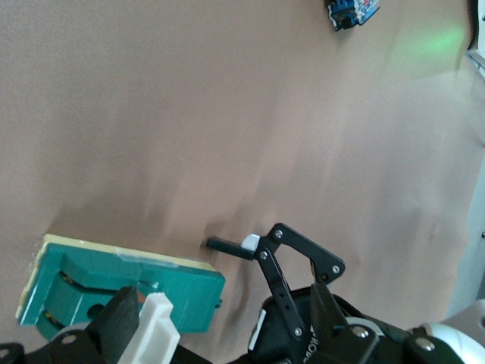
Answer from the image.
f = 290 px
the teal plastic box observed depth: 16 cm
